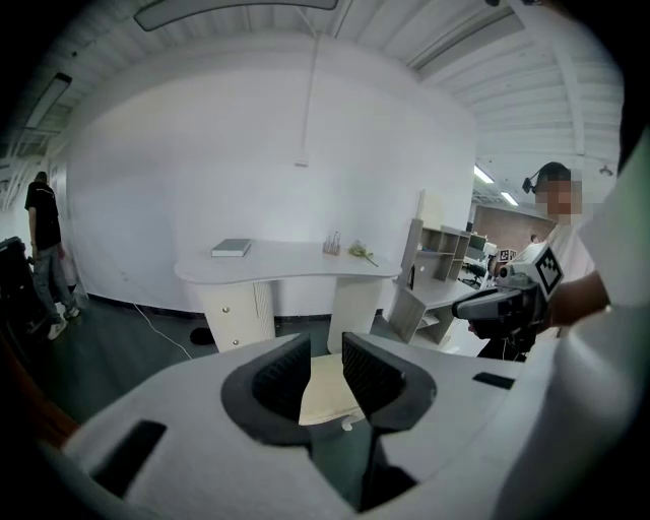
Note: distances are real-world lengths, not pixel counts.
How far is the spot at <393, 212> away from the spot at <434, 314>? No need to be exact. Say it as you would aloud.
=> One hundred thirty-seven centimetres.
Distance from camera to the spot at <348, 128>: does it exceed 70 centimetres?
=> Yes.
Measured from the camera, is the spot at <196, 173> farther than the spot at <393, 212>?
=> No.
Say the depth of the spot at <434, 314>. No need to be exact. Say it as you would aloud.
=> One hundred sixty centimetres.
